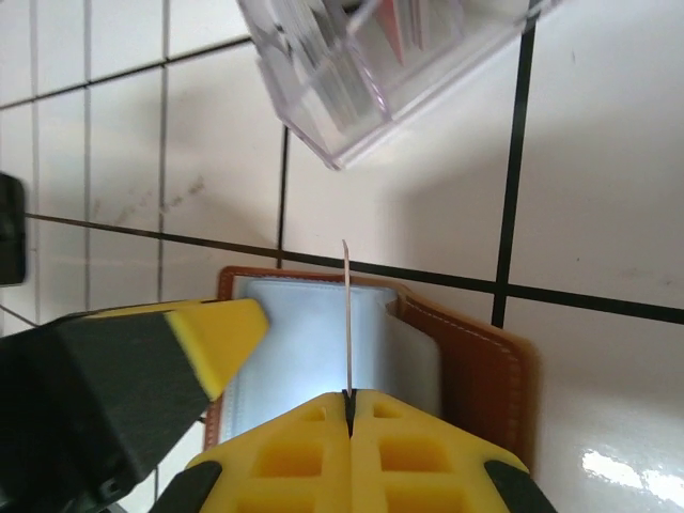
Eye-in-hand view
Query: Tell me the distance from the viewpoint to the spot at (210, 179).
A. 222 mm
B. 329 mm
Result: A. 222 mm
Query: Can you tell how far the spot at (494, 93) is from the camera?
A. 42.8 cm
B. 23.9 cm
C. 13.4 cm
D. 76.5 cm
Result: C. 13.4 cm
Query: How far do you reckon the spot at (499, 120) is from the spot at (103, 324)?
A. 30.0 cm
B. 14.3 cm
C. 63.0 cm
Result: B. 14.3 cm
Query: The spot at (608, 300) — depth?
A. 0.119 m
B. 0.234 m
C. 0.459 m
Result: A. 0.119 m
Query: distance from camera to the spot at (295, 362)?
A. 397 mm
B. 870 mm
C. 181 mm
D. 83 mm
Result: C. 181 mm
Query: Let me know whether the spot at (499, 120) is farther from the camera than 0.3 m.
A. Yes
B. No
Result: B. No
